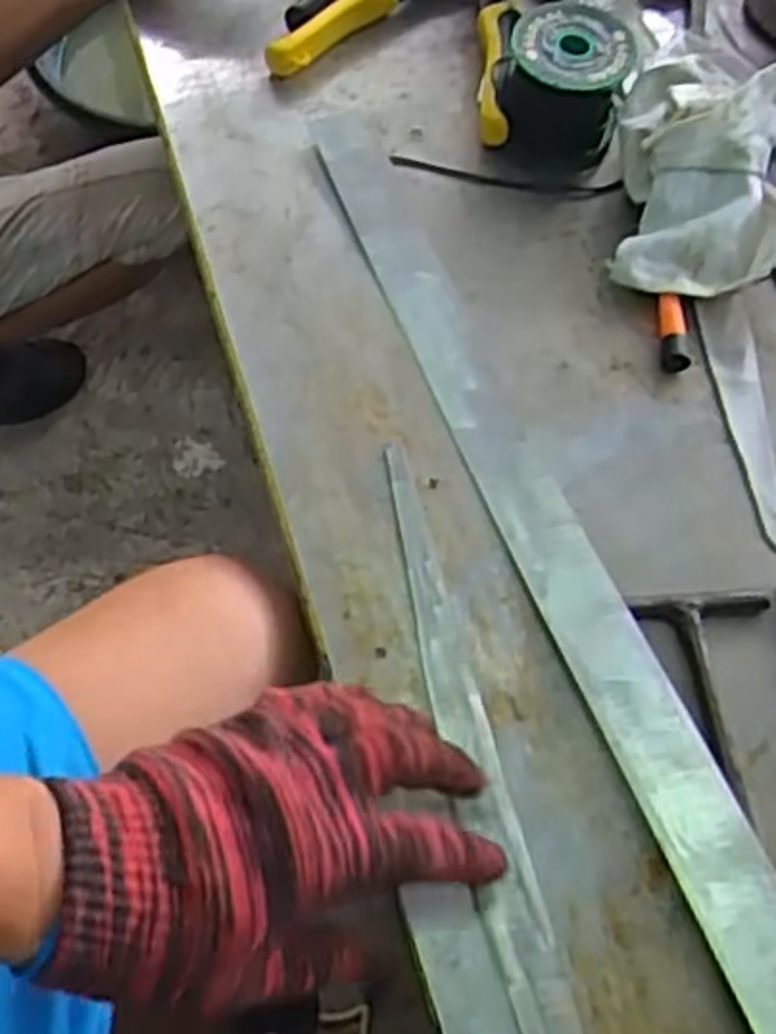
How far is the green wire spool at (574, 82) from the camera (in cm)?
66.4
